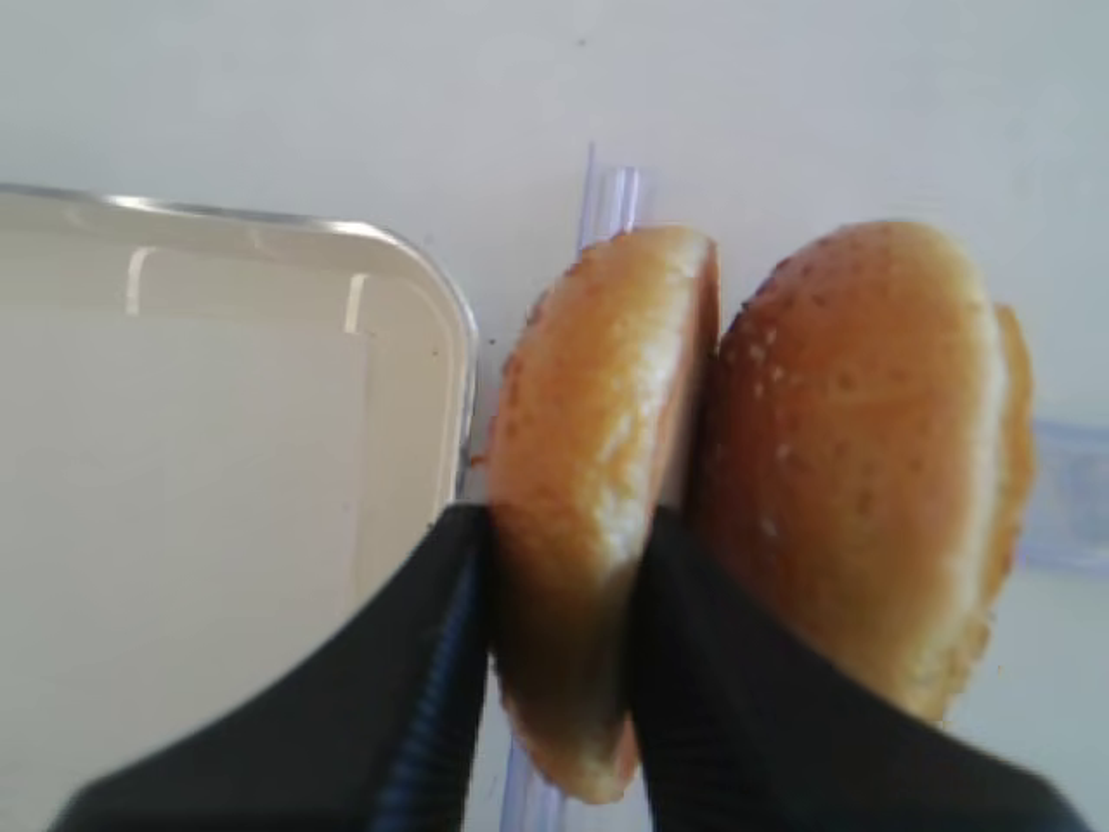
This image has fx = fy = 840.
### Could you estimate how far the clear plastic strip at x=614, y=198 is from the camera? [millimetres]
202 mm.

